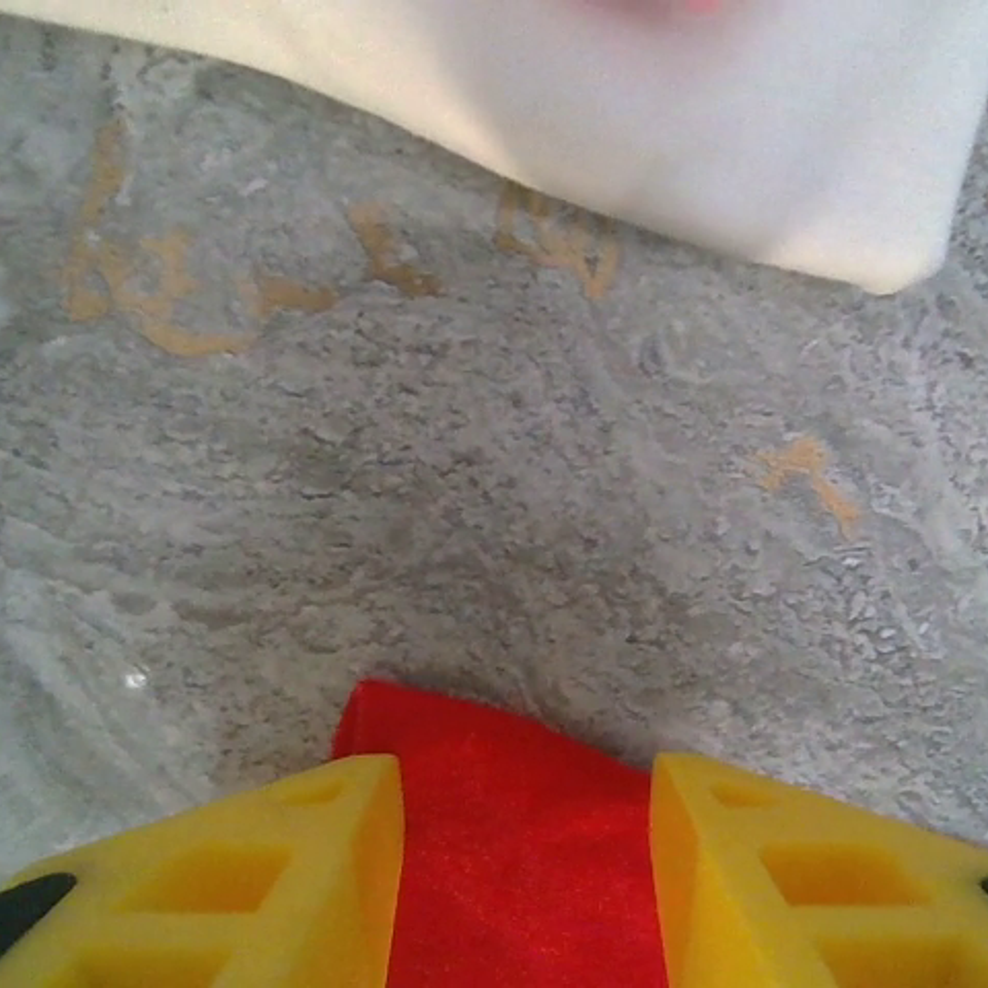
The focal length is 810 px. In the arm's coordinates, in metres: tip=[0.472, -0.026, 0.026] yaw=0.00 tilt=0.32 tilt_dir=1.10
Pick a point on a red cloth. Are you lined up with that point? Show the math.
Red cloth: at (525, 886)
Going straight down, the gripper lands at: (521, 785)
Error right in the picture ≈ 0.001 m
Error up in the picture ≈ -0.014 m
Picture right, in the arm's axes = (cos(yaw), sin(yaw)) = (cos(0.00), sin(0.00)) = (1.000, 0.000)
Picture up, in the arm's axes = (-sin(yaw), cos(yaw)) = (0.000, 1.000)
Move = error right × picture right + error up × picture up = 0.001 × (1.000, 0.000) + (-0.014) × (0.000, 1.000) = (0.001, -0.014) m
Target = tip + move = (0.472, -0.026) + (0.001, -0.014) = (0.473, -0.040) m
Distance to move = √(0.001² + (-0.014)²) = 0.014 m
Lined up (within 0.02 m)? 0.014 < 0.02, so yes
